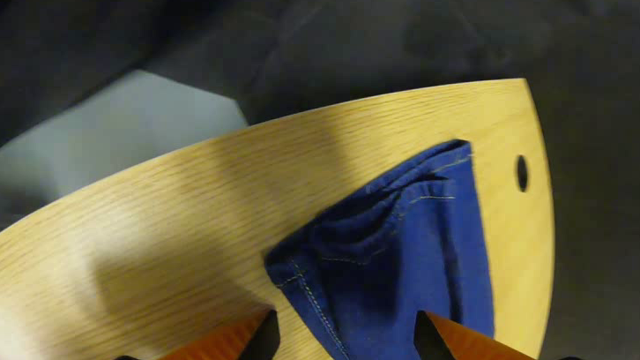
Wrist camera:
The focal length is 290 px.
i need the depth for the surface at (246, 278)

About 12.3 cm.

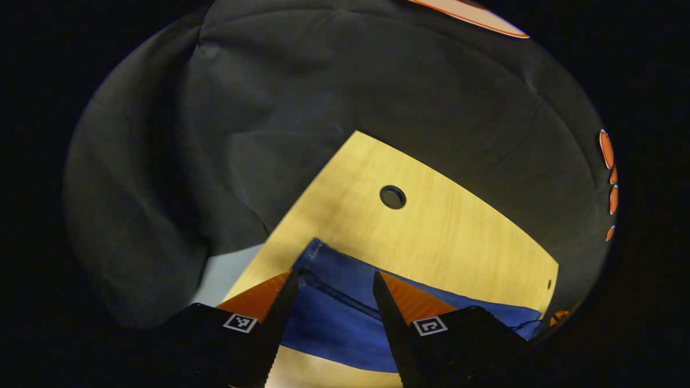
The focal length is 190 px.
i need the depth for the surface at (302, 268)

About 25.8 cm.

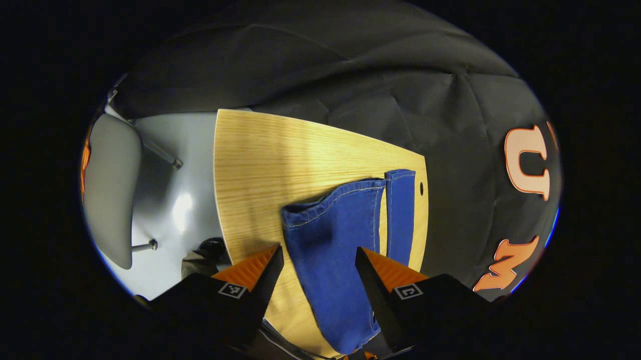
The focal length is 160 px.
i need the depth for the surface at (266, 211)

About 14.8 cm.

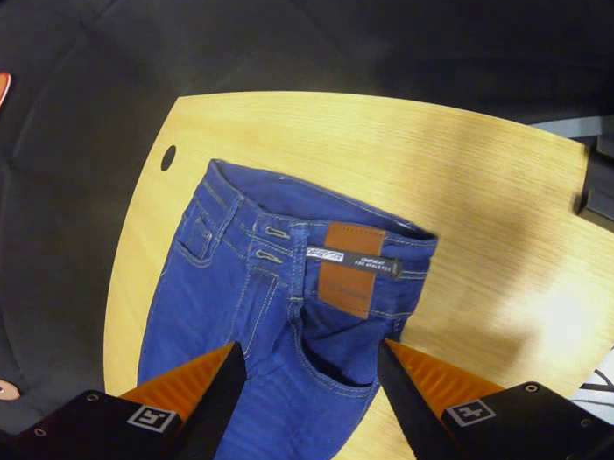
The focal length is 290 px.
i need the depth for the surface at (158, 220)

About 44.4 cm.

